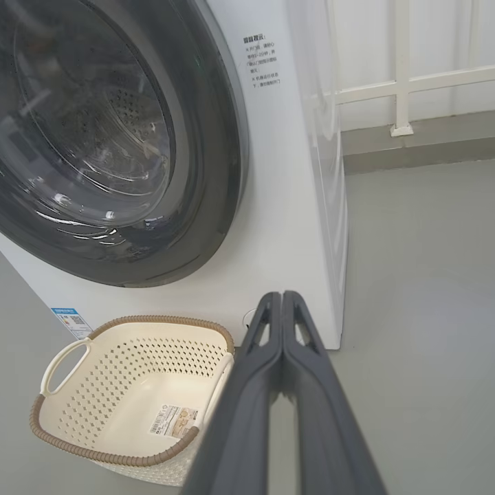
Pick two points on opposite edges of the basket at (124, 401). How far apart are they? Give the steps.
Physical span ≈ 22.5 cm
Edge pixels: (99, 463), (160, 316)
Apparent span = √((160 - 99)² + (463 - 316)²) = 159 px
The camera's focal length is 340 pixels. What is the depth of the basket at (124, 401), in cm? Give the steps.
Distance from the camera = focal length · physical span / apparent span = 340 · 22.5 / 159 = 48.1 cm
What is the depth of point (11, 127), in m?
0.456
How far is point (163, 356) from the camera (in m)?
0.607
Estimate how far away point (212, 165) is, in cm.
34.7
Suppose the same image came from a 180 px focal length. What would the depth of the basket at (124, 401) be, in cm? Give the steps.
Distance from the camera = focal length · physical span / apparent span = 180 · 22.5 / 159 = 25.5 cm
